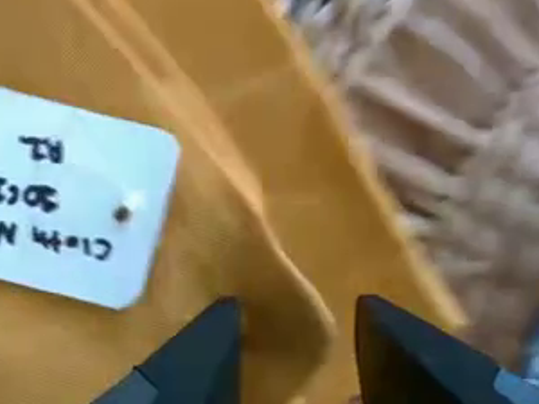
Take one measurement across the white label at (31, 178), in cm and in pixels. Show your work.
True span: about 3.8 cm
Edge pixels: (5, 280), (51, 103)
Span in pixels = sqrt((51 - 5)^2 + (280 - 103)^2) = 183 px
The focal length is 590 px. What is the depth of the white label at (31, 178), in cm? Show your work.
Distance from the camera = focal length * true span / span in pixels = 590 * 3.8 / 183 = 12.3 cm
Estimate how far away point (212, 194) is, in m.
0.124
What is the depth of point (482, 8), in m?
0.150
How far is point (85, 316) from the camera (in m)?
0.123
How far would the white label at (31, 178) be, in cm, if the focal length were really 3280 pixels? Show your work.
Distance from the camera = focal length * true span / span in pixels = 3280 * 3.8 / 183 = 68.1 cm
